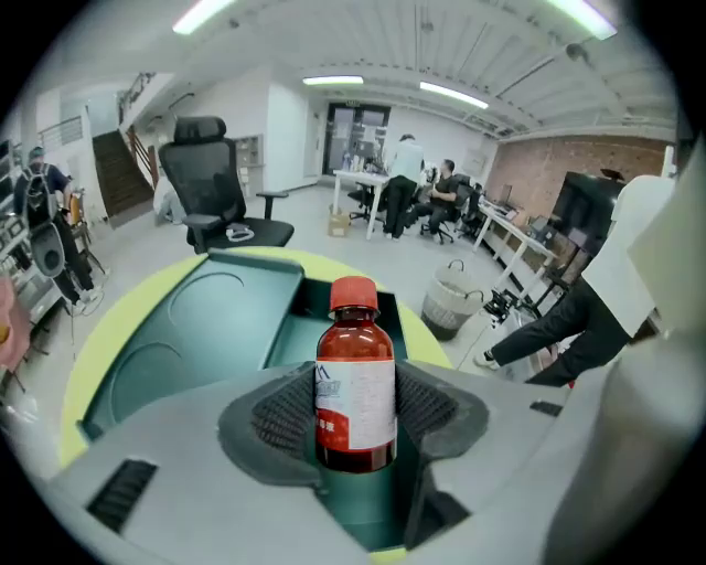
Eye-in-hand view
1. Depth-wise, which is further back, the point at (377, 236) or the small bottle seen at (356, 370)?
the point at (377, 236)
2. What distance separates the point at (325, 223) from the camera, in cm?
233.1 centimeters
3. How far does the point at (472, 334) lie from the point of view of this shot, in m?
1.137 meters
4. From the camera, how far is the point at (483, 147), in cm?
307.7 centimeters
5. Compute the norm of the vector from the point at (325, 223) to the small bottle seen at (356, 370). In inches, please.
96.9 inches
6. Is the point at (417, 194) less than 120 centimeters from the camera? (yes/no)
no
